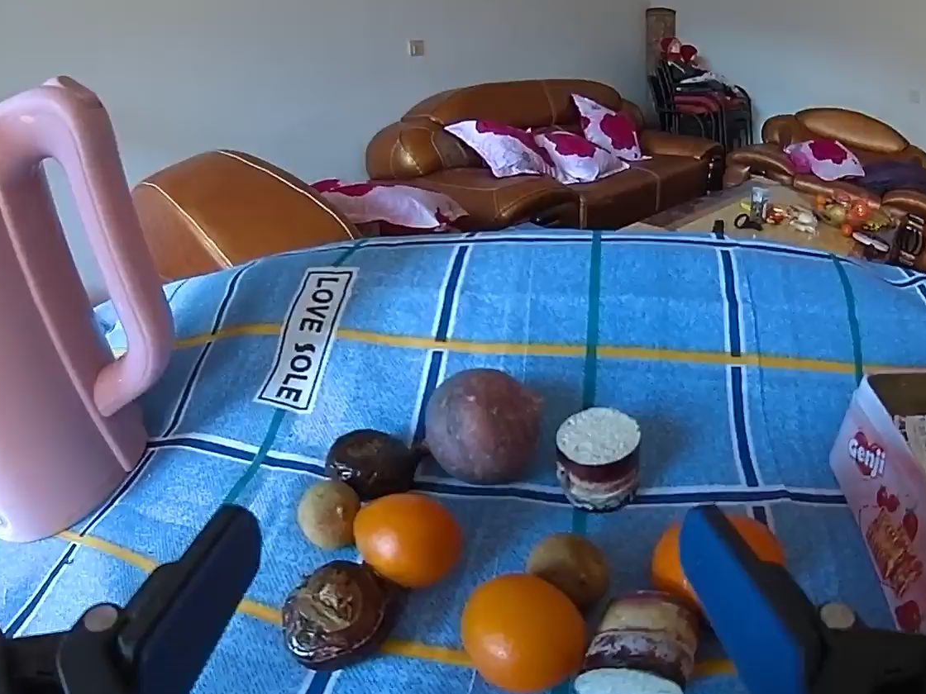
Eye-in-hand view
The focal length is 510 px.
The tall pink kettle is not as close as the dark brown wrinkled fruit @ (484,420) to which side edge of the photo, right or left?
right
From the camera's viewpoint, would 'go left of the dark brown wrinkled fruit @ (484,420)' be a good hint for finding the tall pink kettle?
yes
